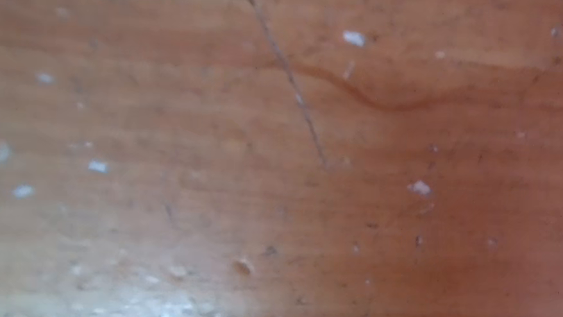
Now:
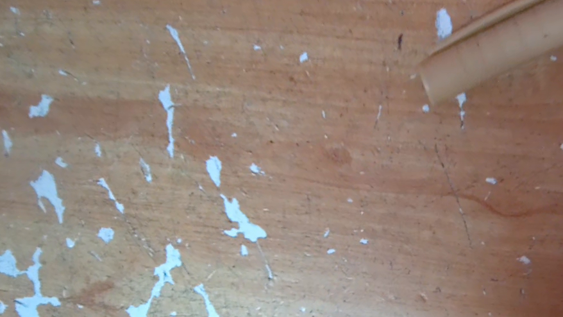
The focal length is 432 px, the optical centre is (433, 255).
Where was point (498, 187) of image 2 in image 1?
[369, 53]
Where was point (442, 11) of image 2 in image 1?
out of view
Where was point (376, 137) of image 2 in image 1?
out of view
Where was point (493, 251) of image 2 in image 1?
[366, 175]
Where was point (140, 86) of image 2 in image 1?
out of view
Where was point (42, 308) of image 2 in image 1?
out of view
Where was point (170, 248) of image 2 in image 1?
out of view
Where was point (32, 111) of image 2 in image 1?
out of view
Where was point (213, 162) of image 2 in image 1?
out of view
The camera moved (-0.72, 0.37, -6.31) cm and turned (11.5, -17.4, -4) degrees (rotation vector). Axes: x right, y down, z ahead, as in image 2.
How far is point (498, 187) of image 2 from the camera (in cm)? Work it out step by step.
In image 1: (369, 53)
Lens distortion: small, but non-square pixels can throw off triangulation
Depth ≈ 14.3 cm
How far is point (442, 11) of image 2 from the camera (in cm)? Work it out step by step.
In image 1: out of view, so can't triangulate
Depth ≈ 13.9 cm
